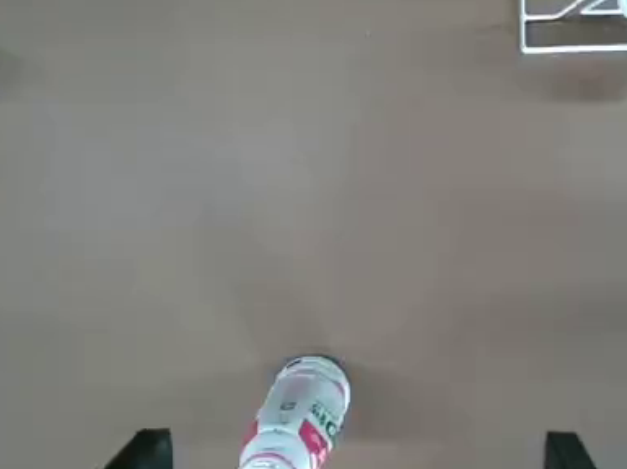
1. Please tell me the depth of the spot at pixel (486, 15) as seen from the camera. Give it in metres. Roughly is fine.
Maybe 0.52 m.
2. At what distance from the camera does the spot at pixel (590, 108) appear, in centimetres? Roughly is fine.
Depth: 52 cm.
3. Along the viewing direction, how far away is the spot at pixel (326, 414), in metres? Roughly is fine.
Around 0.48 m.
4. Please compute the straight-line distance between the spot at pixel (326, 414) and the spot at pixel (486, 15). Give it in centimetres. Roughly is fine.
Approximately 35 cm.
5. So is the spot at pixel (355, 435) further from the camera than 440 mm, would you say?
yes
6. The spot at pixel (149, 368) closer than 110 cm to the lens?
yes
